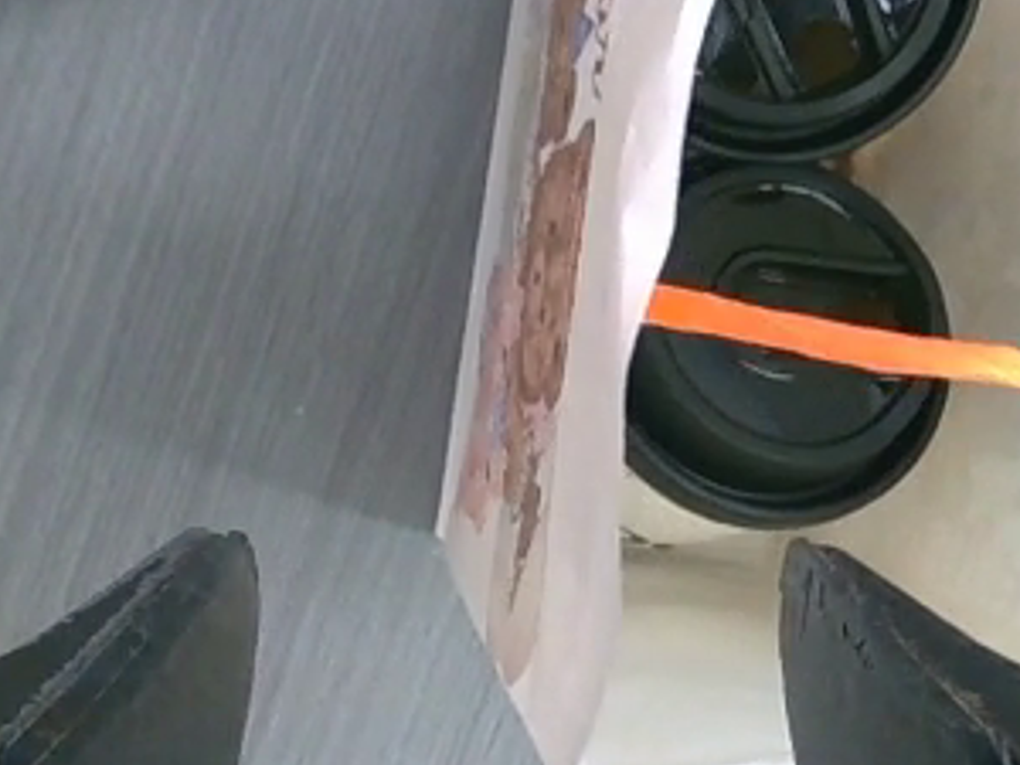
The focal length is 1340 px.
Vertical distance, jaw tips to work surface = 27 cm
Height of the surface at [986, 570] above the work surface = 14 cm
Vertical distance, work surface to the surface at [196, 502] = 0 cm
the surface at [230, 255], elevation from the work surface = 0 cm
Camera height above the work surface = 42 cm
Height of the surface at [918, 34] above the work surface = 15 cm
